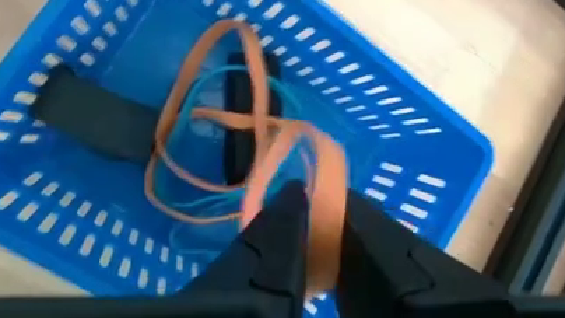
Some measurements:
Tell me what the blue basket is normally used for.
It is normally used for storing or carrying small items.
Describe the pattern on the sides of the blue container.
Rows of short slots
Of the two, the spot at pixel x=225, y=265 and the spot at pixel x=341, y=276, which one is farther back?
the spot at pixel x=341, y=276
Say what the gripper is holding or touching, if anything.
The gripper appears to be holding a loop of a flat orange band.
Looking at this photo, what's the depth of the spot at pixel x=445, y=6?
around 9 inches
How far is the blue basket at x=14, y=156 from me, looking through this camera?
around 6 inches
